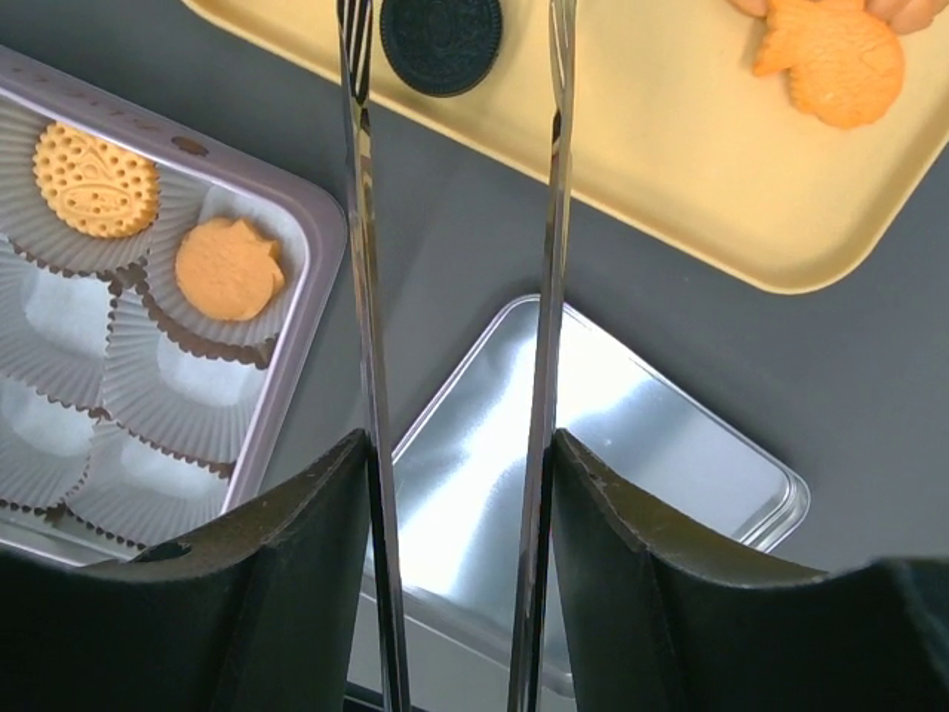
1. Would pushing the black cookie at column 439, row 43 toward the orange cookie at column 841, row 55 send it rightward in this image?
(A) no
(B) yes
B
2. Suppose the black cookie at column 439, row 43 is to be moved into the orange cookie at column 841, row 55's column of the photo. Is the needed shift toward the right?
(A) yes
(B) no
A
